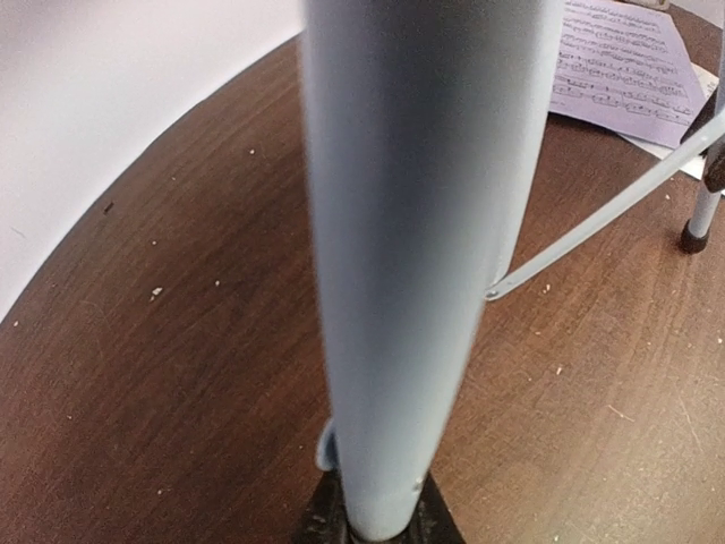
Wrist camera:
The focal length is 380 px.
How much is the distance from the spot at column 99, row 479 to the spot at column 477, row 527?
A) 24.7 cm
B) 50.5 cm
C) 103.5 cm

A) 24.7 cm

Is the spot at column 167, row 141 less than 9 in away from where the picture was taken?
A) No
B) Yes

A) No

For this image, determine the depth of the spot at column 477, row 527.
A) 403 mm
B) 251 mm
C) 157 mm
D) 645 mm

C) 157 mm

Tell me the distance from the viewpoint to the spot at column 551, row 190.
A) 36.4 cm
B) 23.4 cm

B) 23.4 cm

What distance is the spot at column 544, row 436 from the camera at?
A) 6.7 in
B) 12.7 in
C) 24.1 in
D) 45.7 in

A) 6.7 in

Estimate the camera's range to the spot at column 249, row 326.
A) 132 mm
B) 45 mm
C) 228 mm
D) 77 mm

C) 228 mm

